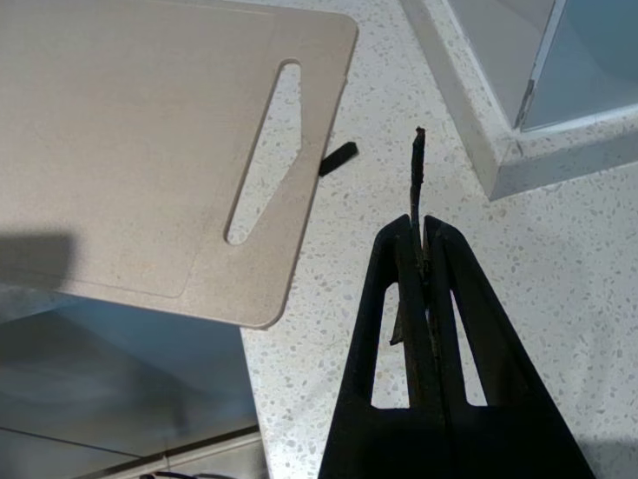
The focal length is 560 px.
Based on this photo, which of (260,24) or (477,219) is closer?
(477,219)

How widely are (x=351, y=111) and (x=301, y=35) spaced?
80 mm

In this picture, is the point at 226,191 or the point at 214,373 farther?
the point at 214,373

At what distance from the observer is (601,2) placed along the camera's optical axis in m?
0.23

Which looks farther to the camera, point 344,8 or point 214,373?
point 214,373

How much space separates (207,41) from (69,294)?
0.21 metres

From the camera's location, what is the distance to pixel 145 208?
0.37m

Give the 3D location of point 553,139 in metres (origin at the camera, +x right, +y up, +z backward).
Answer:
(0.135, 0.058, -0.313)

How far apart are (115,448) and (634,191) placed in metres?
0.88

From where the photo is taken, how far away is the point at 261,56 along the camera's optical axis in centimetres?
41.5

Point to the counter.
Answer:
[590,303]

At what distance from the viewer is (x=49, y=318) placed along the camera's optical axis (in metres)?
0.41

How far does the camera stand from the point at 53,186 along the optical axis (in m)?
0.38

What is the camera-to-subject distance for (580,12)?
239 millimetres

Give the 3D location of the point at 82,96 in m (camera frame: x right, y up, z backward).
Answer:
(-0.169, 0.102, -0.414)

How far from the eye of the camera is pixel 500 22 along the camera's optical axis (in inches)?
11.29

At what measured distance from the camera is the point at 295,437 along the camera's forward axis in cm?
29.8

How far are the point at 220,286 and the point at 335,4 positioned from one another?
240 mm
